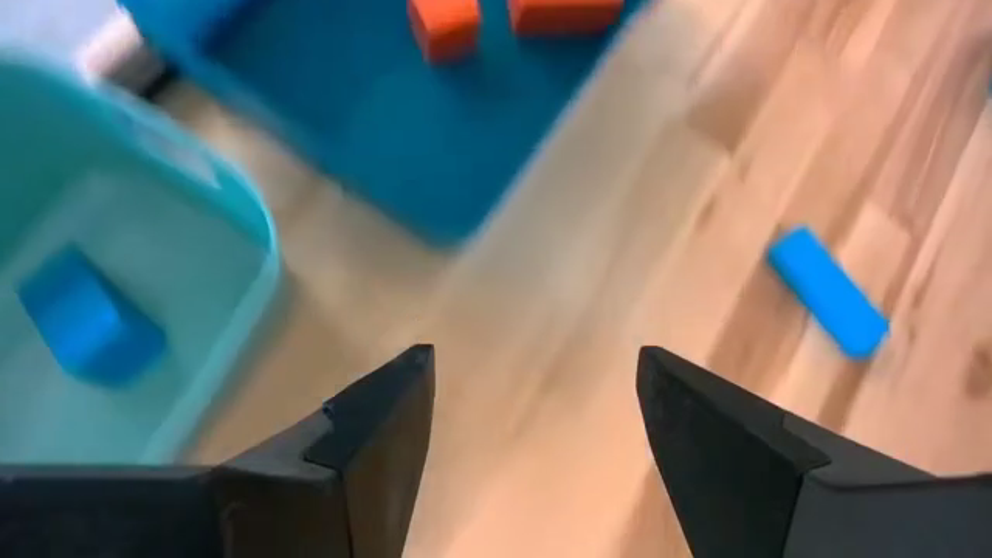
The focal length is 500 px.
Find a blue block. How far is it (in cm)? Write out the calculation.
Position in the image: (848, 316)
Edges: (782, 239), (876, 348)
Span in pixels = √((876 - 782)² + (348 - 239)²) = 144 px
Real span ≈ 7.9 cm
Depth = focal length × real span / span in pixels = 500 × 7.9 / 144 = 27.4 cm
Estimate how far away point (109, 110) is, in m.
0.193
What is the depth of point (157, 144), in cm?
20.8
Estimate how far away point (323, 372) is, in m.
0.244
